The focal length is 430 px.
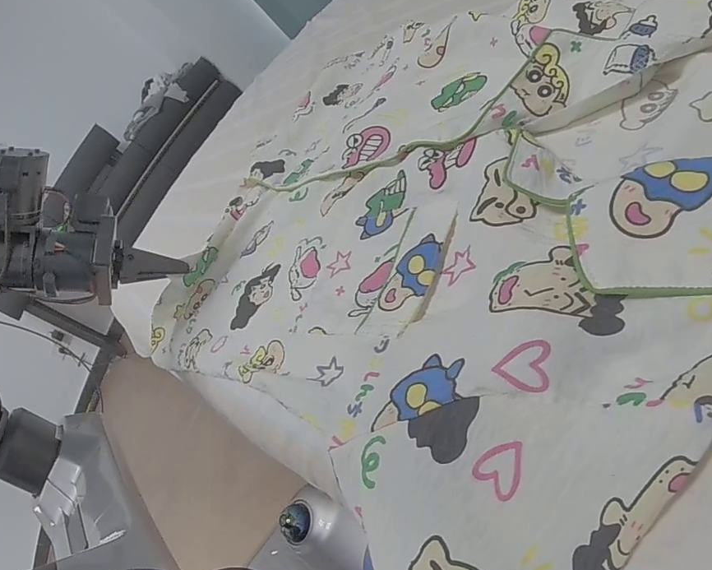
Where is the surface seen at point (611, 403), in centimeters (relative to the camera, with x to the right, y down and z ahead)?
(8.6, 4.0, 12.4)

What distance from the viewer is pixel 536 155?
0.692ft

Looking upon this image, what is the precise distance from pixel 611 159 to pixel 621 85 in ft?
0.18

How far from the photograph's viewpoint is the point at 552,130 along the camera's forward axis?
0.798 ft

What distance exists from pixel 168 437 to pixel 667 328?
163.1cm

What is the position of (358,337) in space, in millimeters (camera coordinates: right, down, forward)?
(1, 29, 246)

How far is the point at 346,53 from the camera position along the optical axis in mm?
671

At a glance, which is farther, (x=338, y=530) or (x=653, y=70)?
(x=338, y=530)

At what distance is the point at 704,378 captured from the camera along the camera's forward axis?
0.334ft

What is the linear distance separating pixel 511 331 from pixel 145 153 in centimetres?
251.5

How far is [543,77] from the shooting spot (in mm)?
247

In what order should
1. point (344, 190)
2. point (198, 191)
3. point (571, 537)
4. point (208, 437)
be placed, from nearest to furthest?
point (571, 537) → point (344, 190) → point (198, 191) → point (208, 437)

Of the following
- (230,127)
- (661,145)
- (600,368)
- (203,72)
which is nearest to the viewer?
(600,368)

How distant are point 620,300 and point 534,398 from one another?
0.175 feet

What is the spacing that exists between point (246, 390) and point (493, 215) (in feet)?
0.71

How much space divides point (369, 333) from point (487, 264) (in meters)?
0.08

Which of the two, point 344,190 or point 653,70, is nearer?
point 653,70

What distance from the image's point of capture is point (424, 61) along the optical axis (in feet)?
1.29

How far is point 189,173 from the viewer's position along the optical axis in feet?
3.24

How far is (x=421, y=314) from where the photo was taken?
0.22 metres

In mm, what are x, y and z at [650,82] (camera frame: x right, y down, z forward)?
(163, -132, 208)

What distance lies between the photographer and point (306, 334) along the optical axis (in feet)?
0.94

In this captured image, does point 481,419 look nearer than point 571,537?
No
